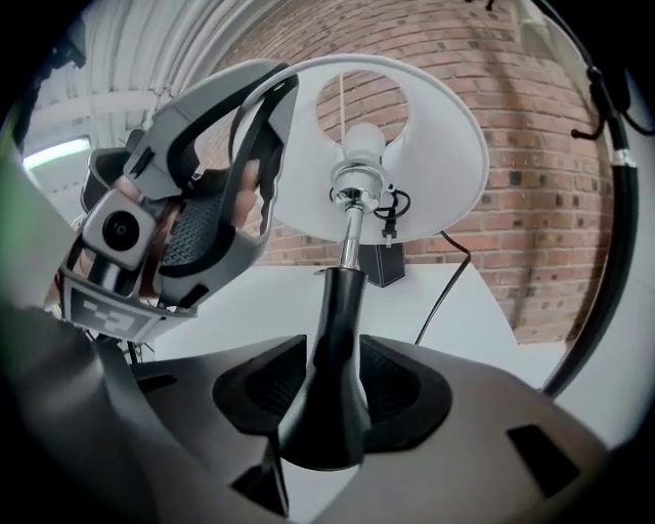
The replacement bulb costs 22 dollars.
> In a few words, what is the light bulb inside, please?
A white shade
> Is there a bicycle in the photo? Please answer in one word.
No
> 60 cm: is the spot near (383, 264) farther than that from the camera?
nope
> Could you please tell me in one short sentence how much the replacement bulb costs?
The replacement bulb costs 22 dollars.
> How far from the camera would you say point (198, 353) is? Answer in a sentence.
The camera sees point (198, 353) at a depth of 24.9 cm.
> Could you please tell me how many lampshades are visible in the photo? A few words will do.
One lampshade
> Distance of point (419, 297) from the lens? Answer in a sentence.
The camera sees point (419, 297) at a depth of 29.5 cm.
